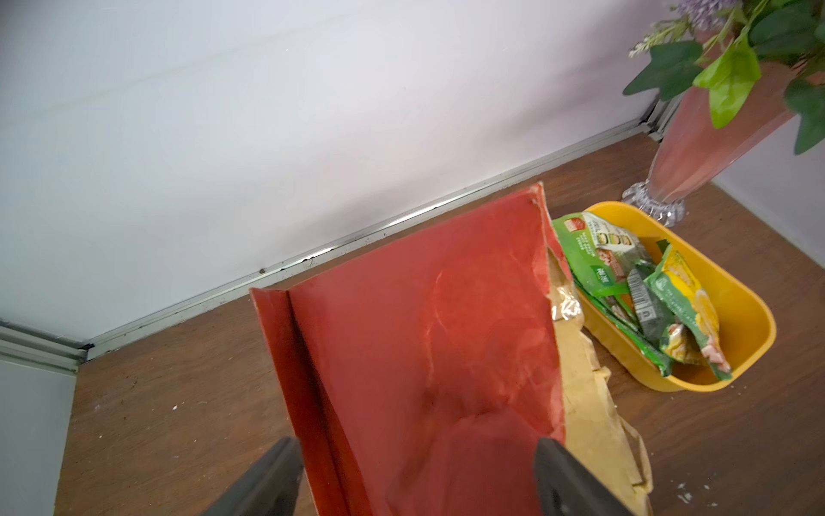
The distance from the fingertips to the packet at column 671, row 282 is 402 millimeters.
